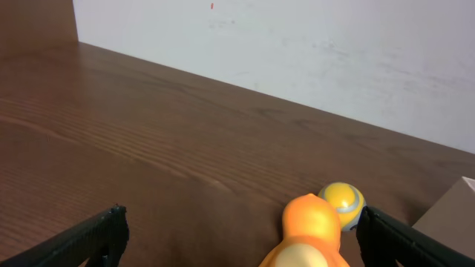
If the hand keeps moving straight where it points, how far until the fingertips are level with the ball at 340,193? 0.15 metres.
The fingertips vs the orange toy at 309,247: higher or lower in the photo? Higher.
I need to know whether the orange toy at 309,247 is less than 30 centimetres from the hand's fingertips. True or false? True.
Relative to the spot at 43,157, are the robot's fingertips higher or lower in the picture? Lower.
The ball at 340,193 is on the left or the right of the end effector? Right.
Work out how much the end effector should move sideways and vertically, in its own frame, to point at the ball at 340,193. 0.12 metres right / 0.12 metres down.
